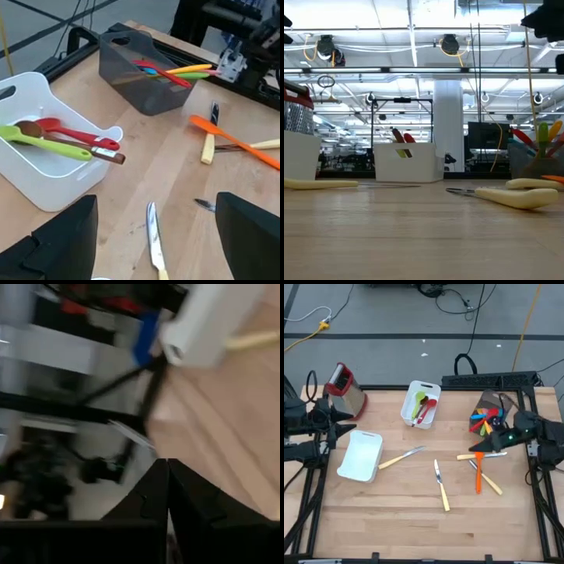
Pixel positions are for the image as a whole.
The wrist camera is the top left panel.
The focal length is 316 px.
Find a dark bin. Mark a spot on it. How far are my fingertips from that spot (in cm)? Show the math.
Where the fingertips would meet: at (154, 203), depth: about 11.0 cm
Dark bin: at (146, 81), depth: about 56.9 cm
Ahead = object depth - fingertip depth = 56.9 - 11.0 = 45.9 cm
Right of the fingertips: about 2.9 cm
Down from the fingertips: about -14.1 cm
Distance = sqrt(ahead^2 + right^2 + down^2) = sqrt(45.9^2 + 2.9^2 + (-14.1)^2) = 48.1 cm
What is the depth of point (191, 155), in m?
0.55
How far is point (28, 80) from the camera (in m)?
0.48
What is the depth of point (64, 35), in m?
2.51
